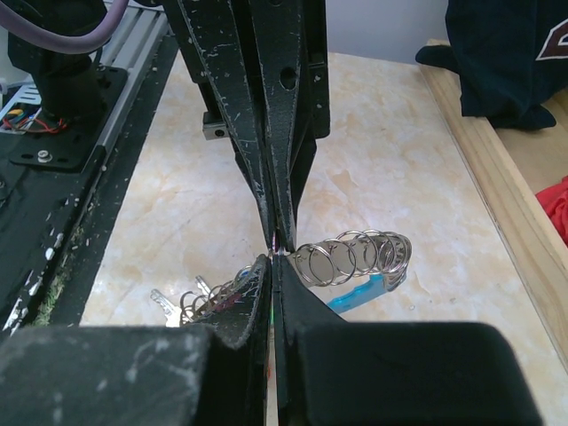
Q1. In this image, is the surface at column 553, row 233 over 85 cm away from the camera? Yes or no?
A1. No.

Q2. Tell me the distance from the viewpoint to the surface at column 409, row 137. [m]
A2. 0.504

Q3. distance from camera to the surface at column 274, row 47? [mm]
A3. 148

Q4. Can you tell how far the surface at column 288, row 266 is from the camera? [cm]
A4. 12.6

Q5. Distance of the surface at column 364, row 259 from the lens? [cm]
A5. 17.6

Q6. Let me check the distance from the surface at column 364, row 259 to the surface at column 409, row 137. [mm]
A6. 382

